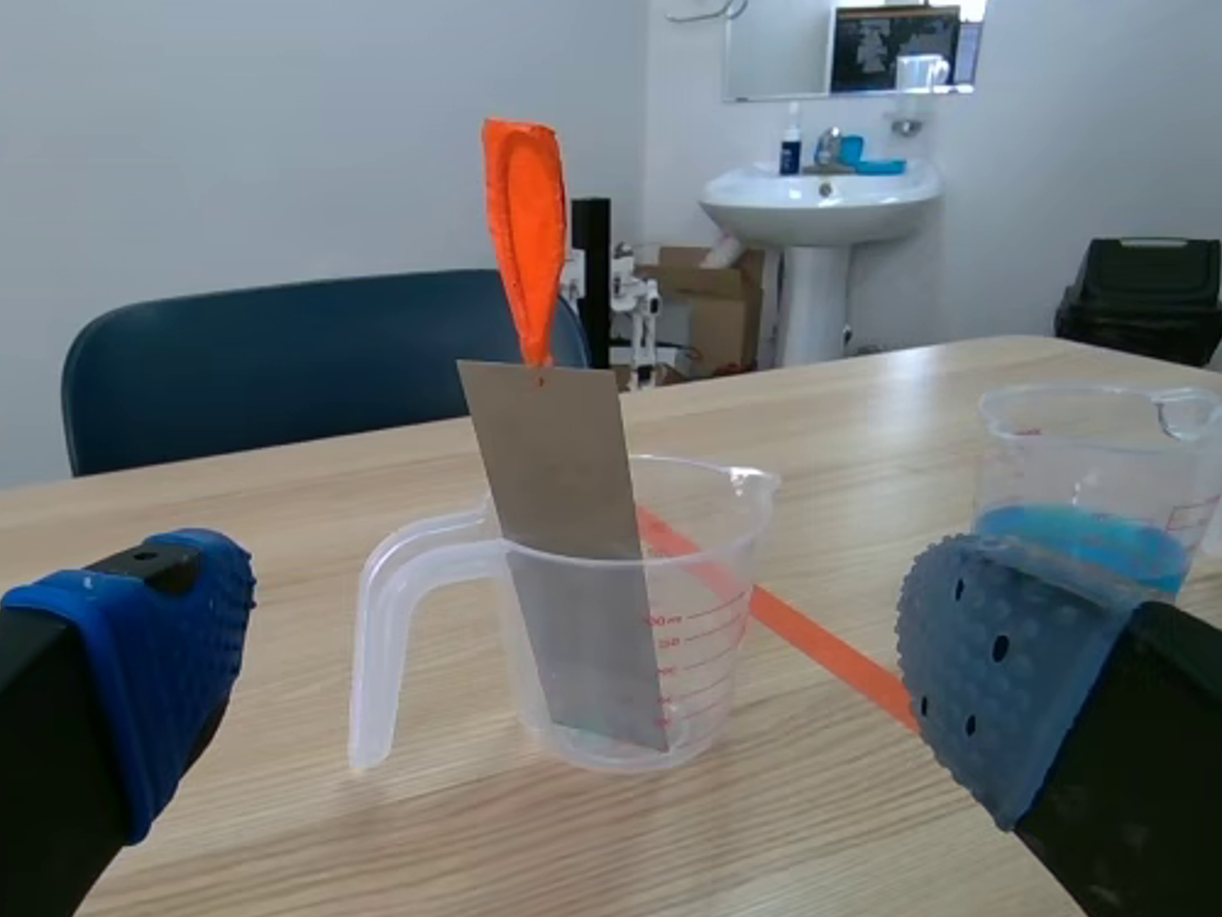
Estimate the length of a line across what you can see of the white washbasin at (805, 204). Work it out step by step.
True span ≈ 50.0 cm
Edges: (702, 206), (932, 203)
Apparent span = √((932 − 702)² + (206 − 203)²) = 230 px
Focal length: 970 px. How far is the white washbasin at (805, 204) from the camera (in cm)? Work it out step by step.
Depth = focal length × true span / apparent span = 970 × 50.0 / 230 = 210.9 cm
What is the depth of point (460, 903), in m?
0.28
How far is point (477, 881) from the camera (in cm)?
28.2
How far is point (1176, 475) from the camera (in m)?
0.34
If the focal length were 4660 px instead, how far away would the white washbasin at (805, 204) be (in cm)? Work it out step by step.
Depth = focal length × true span / apparent span = 4660 × 50.0 / 230 = 1013.0 cm
